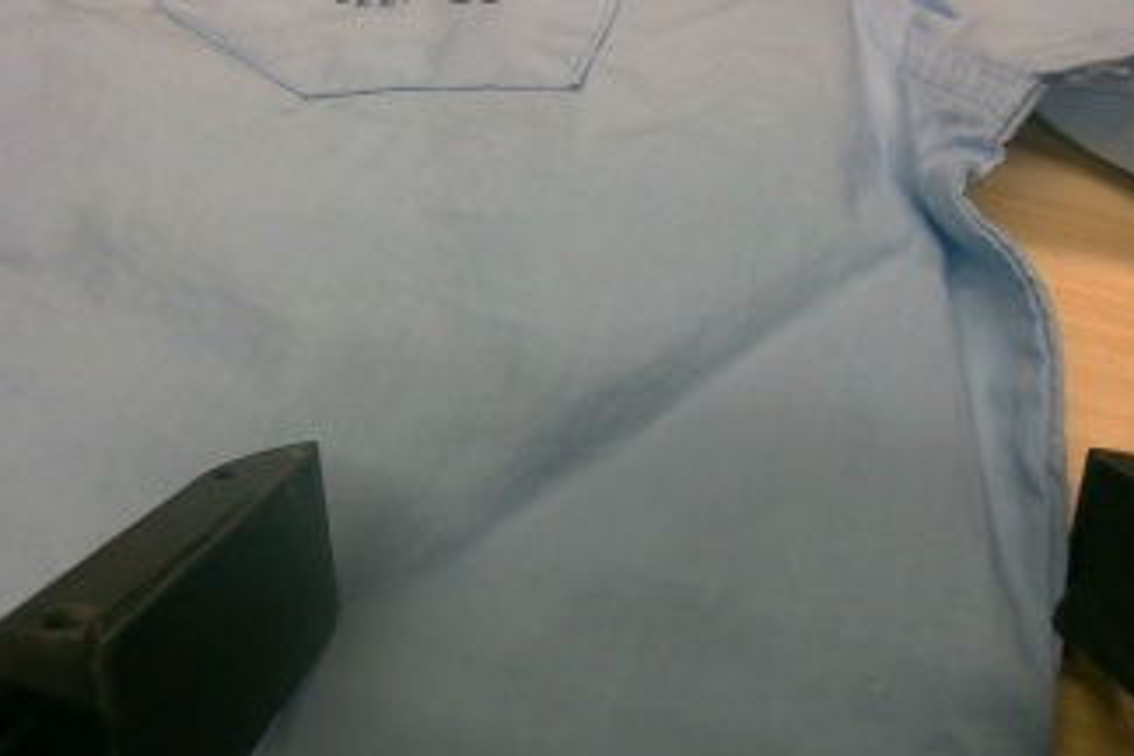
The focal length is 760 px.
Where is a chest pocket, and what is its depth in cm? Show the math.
Position in the image: (337, 47)
Edges: (225, 49), (596, 49)
Apparent span = 596 - 225 = 371 px
Actual span ~ 6.7 cm
Depth = focal length * actual span / apparent span = 760 * 6.7 / 371 = 13.7 cm
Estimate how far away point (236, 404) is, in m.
0.100
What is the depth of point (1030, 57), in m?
0.100
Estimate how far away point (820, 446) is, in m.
0.086
